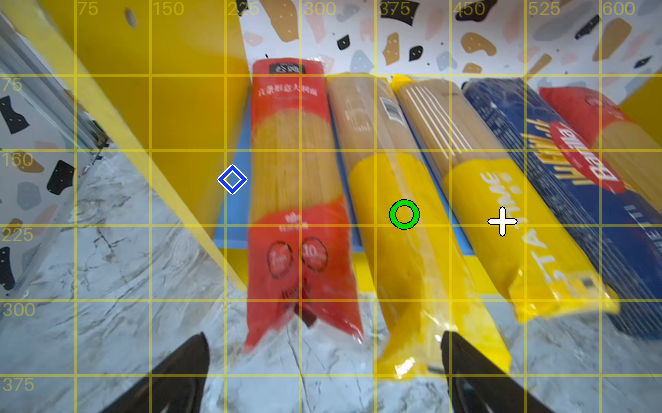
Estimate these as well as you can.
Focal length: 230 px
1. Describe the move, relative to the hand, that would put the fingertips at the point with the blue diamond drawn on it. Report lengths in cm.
Left 8.6 cm, up 1.8 cm, forward 15.4 cm
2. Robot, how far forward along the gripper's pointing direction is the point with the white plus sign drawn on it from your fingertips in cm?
9.5 cm
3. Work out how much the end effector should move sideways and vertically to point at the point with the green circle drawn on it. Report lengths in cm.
Right 5.7 cm, up 1.6 cm
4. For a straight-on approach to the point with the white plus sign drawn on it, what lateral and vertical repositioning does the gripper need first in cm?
Right 13.7 cm, up 0.5 cm
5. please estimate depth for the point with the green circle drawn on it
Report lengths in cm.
16.4 cm
